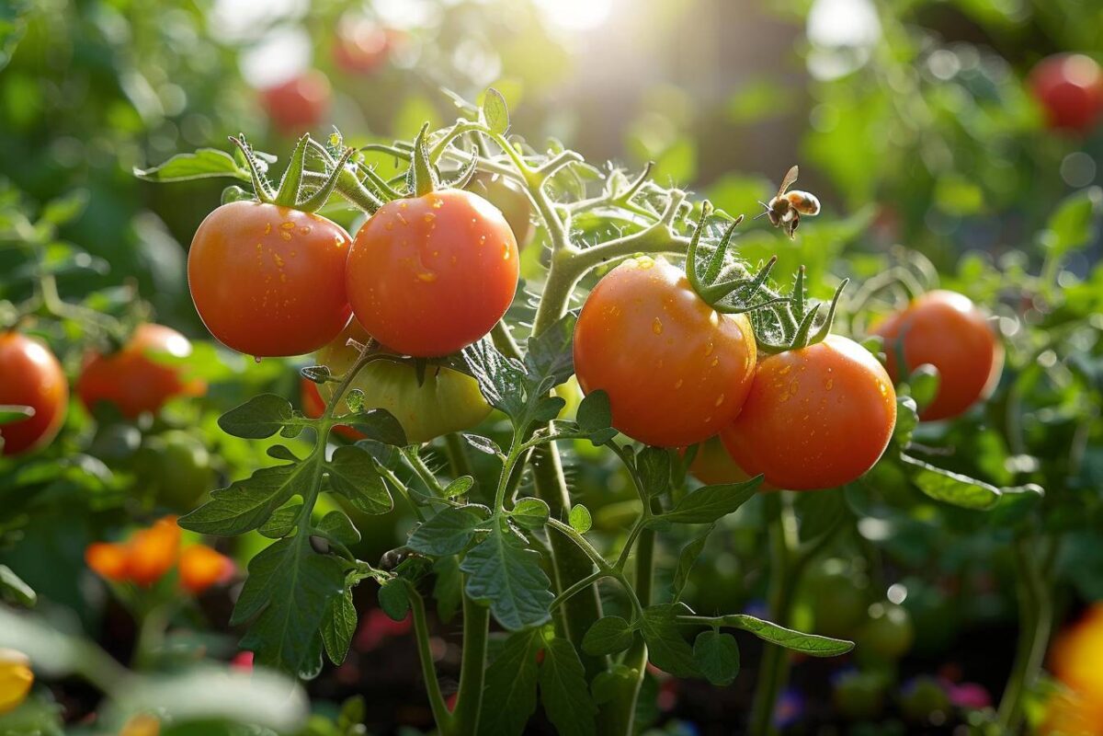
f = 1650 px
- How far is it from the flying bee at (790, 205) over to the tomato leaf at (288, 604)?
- The segment joining the flying bee at (790, 205) and the tomato leaf at (288, 604) has a length of 9.6 inches.
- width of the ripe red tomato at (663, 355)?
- To grasp the ripe red tomato at (663, 355), the gripper must open about 2.7 inches.
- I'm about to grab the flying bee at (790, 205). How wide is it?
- In reality, the flying bee at (790, 205) is 0.6 inches wide.
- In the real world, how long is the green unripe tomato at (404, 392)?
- In real life, the green unripe tomato at (404, 392) is about 2.7 inches long.
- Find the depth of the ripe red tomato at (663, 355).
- In camera coordinates, the ripe red tomato at (663, 355) has a depth of 23.0 inches.
